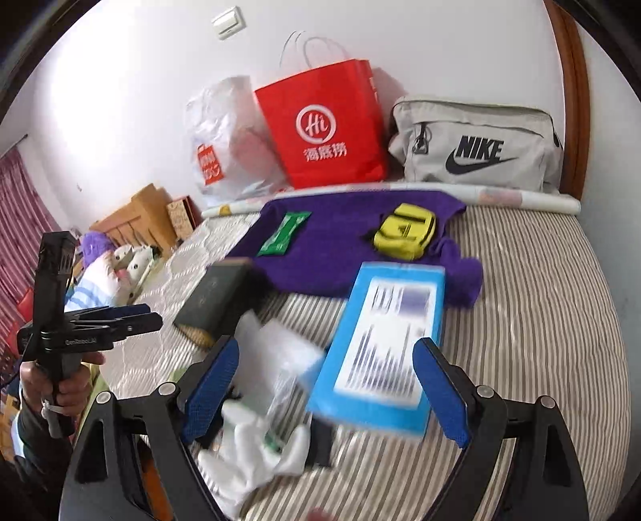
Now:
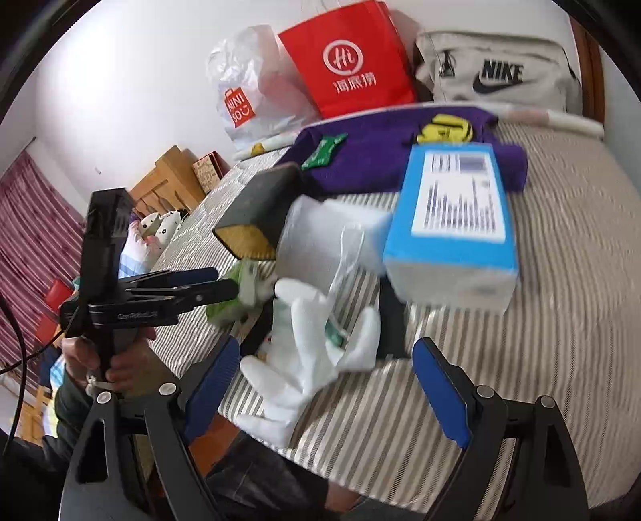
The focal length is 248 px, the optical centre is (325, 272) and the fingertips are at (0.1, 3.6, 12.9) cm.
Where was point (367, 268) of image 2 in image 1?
[303, 389]
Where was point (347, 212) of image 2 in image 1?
[286, 344]
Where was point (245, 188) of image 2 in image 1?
[202, 279]
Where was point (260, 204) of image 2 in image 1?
[212, 307]
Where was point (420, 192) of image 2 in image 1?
[353, 336]
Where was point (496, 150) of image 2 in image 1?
[449, 271]
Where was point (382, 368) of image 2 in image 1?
[310, 473]
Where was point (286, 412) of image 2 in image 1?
[235, 495]
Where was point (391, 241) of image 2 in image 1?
[316, 392]
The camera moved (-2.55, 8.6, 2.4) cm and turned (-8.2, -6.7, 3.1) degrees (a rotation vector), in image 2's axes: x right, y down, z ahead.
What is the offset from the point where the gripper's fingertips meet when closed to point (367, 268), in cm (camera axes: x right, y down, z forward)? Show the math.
Same point in image 1: (303, 389)
Lens distortion: too large to triangulate
Depth ~ 21.6 cm
Right of the camera = (x - centre x) * depth / focal length = (367 - 325) * 21.6 / 248 = 3.7 cm
Down from the camera = (y - centre y) * depth / focal length = (268 - 272) * 21.6 / 248 = -0.3 cm
From the fingertips = (right, down, depth) - fingertips = (3.7, -0.3, 21.6) - (0.1, 3.6, 12.9) = (3.6, -3.9, 8.7) cm
Between the fingers? no
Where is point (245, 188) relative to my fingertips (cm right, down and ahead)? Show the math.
Same point in image 1: (202, 279)
Lens distortion: too large to triangulate
Depth ~ 30.6 cm
Right of the camera ~ -10.7 cm
Down from the camera ~ -11.3 cm
From the fingertips = (right, down, depth) - fingertips = (-10.7, -11.3, 30.6) - (0.1, 3.6, 12.9) = (-10.8, -14.9, 17.7) cm
Between the fingers? no
